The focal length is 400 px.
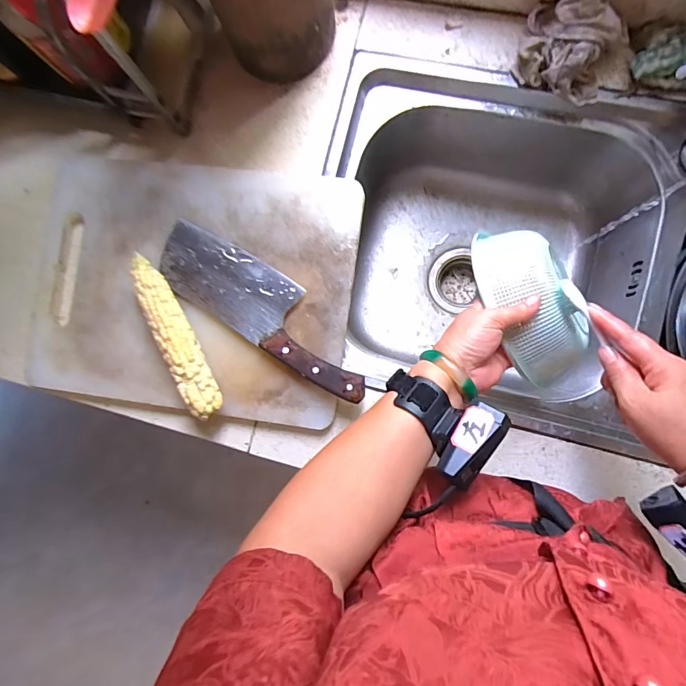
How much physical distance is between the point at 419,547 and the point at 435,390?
12.0 cm

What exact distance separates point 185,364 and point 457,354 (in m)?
0.287

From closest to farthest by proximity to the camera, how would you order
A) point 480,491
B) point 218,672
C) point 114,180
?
point 218,672
point 480,491
point 114,180

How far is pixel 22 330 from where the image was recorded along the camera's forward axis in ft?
1.694

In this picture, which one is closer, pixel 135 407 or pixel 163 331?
pixel 163 331

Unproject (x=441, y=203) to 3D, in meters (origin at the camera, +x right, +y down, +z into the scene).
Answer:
(0.163, -0.230, 0.662)

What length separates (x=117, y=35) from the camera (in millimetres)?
467

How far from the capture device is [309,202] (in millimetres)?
478

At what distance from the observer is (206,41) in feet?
1.633

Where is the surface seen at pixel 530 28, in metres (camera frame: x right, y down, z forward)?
(0.210, -0.351, 0.447)

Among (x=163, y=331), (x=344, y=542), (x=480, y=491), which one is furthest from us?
(x=163, y=331)

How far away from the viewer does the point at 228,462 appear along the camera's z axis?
4.917ft

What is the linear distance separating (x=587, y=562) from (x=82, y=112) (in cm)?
68.7

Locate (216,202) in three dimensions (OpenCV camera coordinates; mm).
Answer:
(-154, -171, 487)

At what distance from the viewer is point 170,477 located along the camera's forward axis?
4.379ft

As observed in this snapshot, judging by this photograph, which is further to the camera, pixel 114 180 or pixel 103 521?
pixel 103 521

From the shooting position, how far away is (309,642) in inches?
7.56

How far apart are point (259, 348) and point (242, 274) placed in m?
0.091

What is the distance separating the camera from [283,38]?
0.443m

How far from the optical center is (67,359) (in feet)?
1.628

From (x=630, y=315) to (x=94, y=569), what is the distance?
4.927 ft

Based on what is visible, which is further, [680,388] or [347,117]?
[347,117]

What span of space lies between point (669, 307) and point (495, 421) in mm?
308
